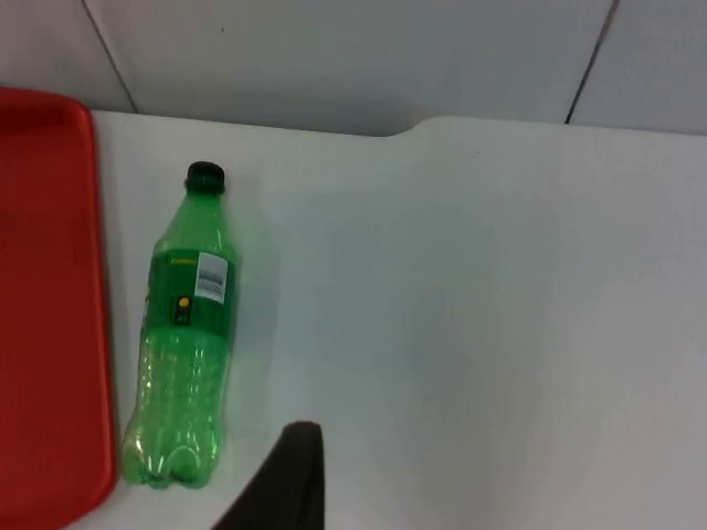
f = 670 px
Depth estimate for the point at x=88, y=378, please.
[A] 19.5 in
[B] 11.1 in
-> [A]
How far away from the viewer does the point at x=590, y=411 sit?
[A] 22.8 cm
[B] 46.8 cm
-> [B]
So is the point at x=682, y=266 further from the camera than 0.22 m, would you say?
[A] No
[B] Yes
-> [B]
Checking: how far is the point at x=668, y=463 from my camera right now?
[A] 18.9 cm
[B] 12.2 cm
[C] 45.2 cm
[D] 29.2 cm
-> [C]
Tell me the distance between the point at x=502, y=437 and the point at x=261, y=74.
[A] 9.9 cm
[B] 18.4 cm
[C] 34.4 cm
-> [C]
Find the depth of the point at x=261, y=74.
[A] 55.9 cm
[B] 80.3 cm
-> [A]
